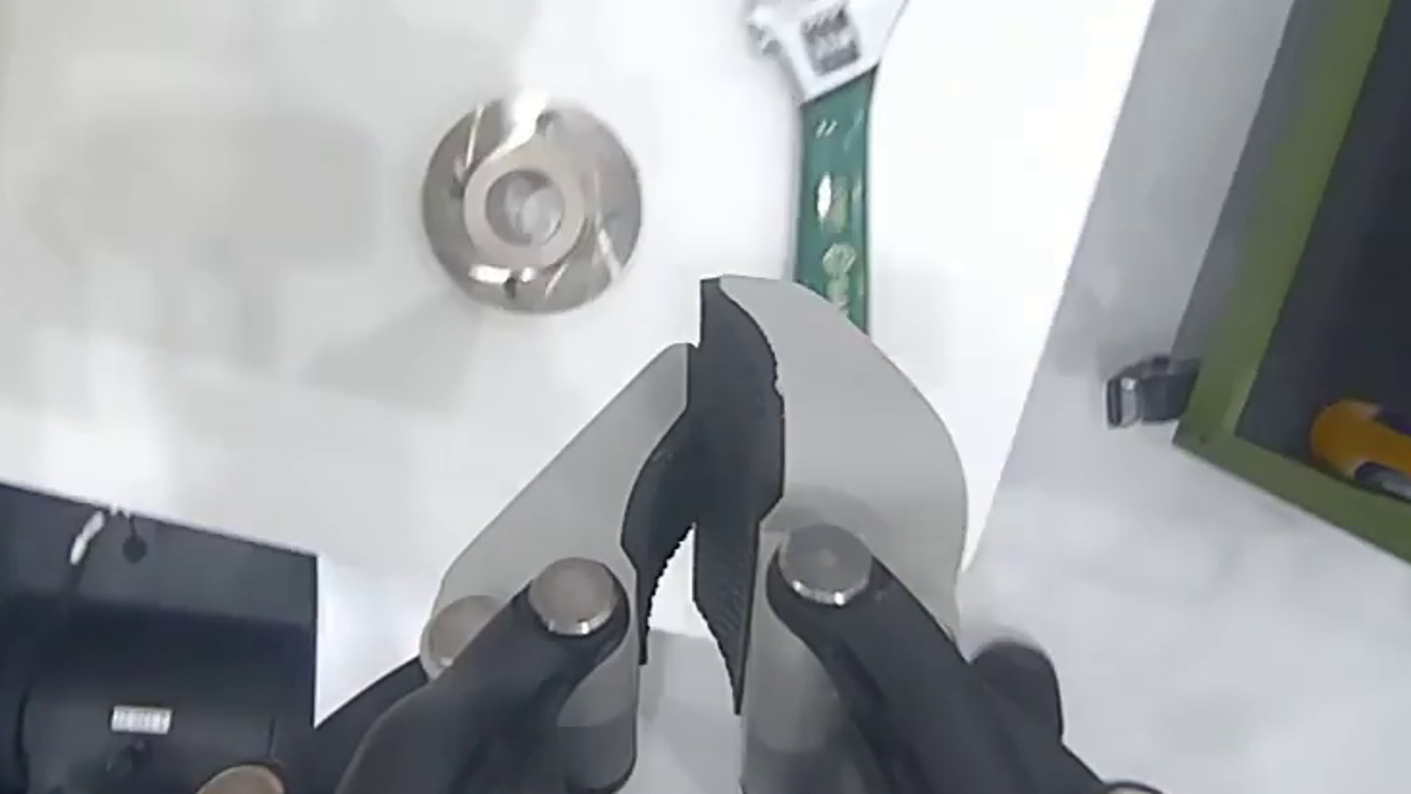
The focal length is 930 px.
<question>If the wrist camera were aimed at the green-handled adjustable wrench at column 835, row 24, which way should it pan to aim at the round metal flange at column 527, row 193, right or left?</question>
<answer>left</answer>
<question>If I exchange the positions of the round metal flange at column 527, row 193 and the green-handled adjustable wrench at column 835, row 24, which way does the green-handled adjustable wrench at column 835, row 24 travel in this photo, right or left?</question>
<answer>left</answer>
